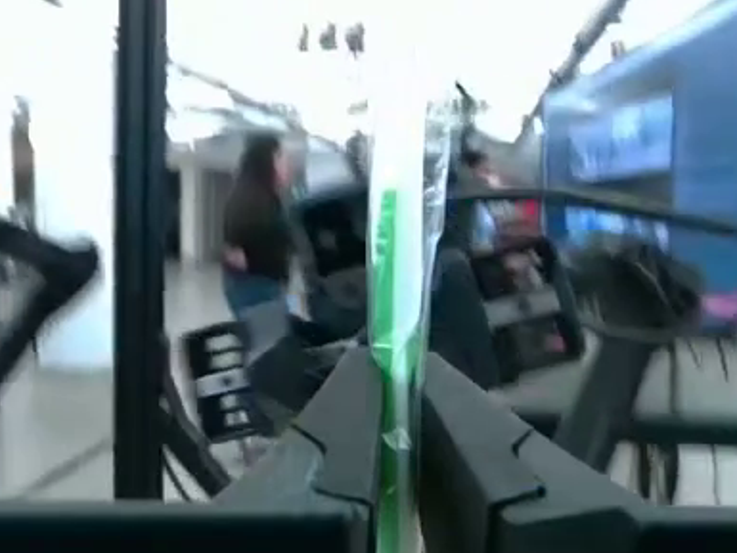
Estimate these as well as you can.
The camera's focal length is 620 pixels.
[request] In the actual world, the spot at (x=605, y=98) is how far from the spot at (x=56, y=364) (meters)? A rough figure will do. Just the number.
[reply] 4.20
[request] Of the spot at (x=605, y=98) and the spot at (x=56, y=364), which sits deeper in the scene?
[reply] spot at (x=56, y=364)
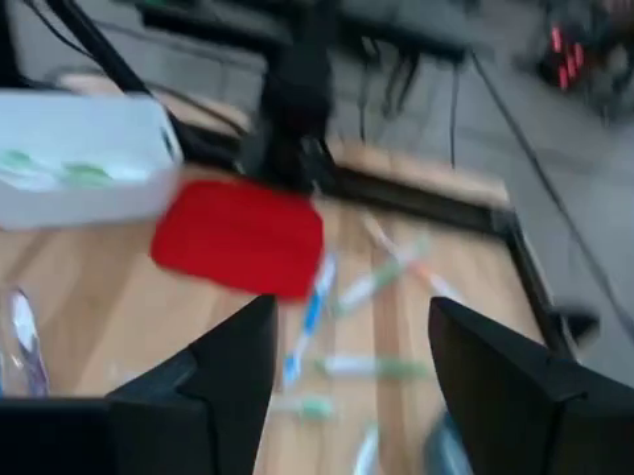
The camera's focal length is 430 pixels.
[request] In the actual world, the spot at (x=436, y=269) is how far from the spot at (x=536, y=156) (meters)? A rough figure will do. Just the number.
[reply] 2.92
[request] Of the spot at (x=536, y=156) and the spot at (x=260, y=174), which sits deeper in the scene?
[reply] spot at (x=536, y=156)
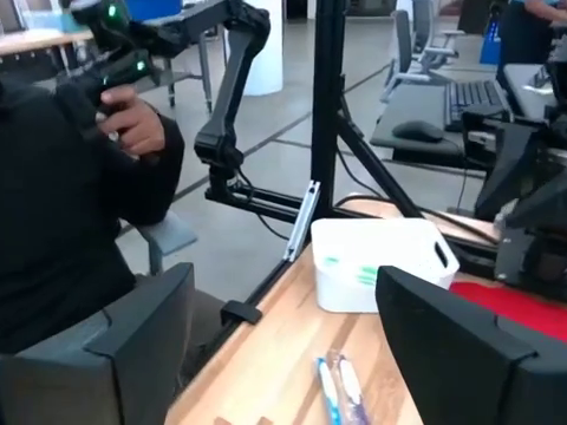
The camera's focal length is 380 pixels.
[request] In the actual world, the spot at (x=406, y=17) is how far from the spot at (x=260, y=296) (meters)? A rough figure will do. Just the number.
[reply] 3.28
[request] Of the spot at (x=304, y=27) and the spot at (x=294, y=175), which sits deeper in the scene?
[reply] spot at (x=304, y=27)
